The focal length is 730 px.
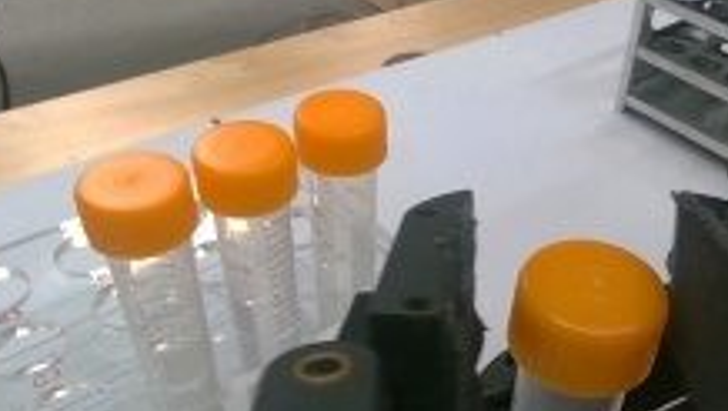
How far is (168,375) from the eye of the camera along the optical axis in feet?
0.560

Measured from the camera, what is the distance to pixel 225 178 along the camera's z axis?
15.3cm

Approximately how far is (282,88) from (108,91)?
98mm

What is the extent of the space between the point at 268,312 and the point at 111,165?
0.048 m

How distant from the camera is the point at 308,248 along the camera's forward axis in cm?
19.9

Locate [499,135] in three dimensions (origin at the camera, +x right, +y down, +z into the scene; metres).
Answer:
(0.073, -0.038, 0.386)

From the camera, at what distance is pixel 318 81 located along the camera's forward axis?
47.4 centimetres

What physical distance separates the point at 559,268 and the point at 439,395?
2.9 cm

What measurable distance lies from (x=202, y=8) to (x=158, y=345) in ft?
7.099

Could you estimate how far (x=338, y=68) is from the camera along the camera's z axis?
0.488m

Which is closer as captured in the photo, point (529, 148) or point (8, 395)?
point (8, 395)

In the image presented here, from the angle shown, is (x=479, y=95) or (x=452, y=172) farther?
(x=479, y=95)

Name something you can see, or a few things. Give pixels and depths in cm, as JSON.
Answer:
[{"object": "orange-capped tube", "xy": [566, 409], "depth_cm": 9.3}]

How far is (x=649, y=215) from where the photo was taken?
33.1cm

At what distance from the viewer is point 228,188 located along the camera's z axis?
0.154 m

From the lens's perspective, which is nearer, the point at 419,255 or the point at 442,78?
the point at 419,255

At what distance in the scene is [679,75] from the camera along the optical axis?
36.4 cm

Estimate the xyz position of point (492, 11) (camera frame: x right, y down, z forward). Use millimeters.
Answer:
(100, -150, 562)
